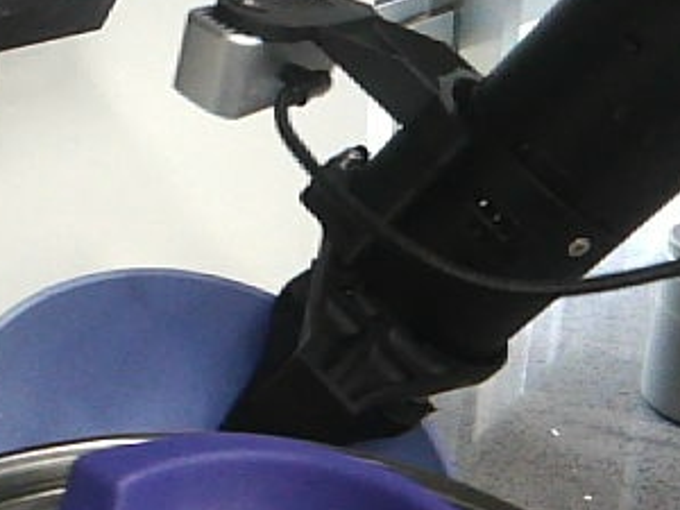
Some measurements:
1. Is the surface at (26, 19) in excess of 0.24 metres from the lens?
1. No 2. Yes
2. Yes
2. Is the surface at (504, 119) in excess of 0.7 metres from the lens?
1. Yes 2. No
2. No
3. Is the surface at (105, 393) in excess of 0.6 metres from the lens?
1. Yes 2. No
2. No
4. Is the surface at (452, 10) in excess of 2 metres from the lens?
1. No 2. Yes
1. No
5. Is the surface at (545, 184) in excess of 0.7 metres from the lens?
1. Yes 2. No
2. No
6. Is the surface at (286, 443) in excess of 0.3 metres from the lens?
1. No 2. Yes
1. No
